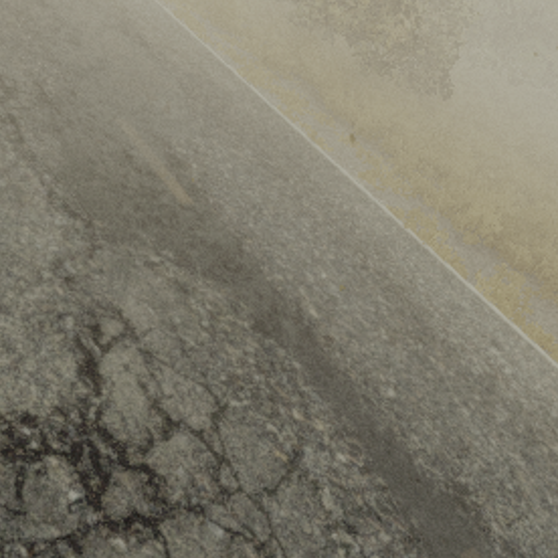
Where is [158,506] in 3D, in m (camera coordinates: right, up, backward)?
(-0.62, -1.11, -3.43)

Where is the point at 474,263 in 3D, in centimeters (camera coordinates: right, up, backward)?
(267, 28, -919)

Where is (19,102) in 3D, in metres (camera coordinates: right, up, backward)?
(-2.52, 1.72, -5.93)

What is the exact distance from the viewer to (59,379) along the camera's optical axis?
12.2 ft

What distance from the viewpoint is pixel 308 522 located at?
3818 millimetres

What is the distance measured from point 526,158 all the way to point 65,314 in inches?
595

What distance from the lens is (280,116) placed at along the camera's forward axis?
9.82 meters

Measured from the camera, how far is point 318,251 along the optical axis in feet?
21.3

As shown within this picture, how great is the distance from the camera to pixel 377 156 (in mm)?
10609

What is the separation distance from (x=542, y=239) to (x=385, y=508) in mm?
7948

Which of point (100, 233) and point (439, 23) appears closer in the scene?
point (100, 233)

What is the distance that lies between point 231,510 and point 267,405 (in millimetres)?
874

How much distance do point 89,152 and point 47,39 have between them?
264 cm

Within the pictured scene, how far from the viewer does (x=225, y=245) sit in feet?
18.6

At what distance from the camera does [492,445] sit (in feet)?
17.5

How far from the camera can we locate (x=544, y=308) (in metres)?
9.12

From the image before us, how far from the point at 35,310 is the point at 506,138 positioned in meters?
16.1

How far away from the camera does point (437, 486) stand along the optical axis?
181 inches

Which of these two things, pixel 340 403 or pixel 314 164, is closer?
pixel 340 403

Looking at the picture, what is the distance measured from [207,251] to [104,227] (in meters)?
0.90

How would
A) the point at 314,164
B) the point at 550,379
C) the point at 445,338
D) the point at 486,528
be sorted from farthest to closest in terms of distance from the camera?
1. the point at 314,164
2. the point at 550,379
3. the point at 445,338
4. the point at 486,528

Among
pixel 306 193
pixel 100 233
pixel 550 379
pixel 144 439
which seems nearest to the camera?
pixel 144 439

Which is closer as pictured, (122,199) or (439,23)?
(122,199)
